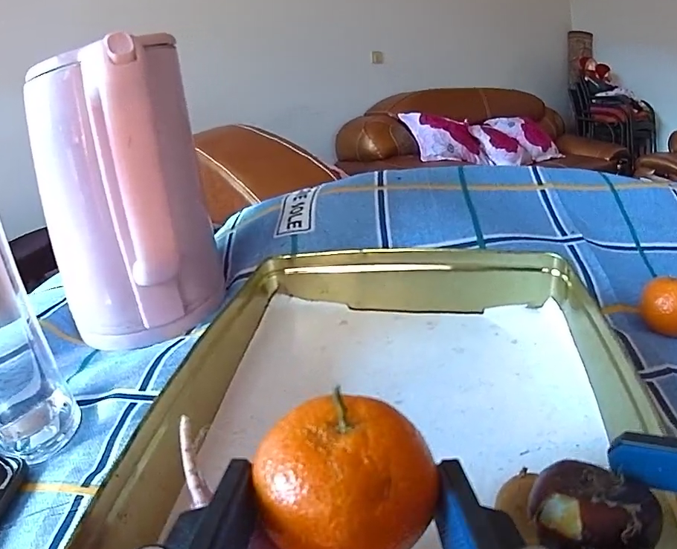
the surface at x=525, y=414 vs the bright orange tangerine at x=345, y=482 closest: The bright orange tangerine at x=345, y=482.
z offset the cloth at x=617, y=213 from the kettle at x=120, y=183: 136 mm.
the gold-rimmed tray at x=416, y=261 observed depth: 288 mm.
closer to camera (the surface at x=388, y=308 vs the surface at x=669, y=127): The surface at x=388, y=308.
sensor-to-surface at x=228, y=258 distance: 422 mm.
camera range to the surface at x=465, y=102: 2874 mm.
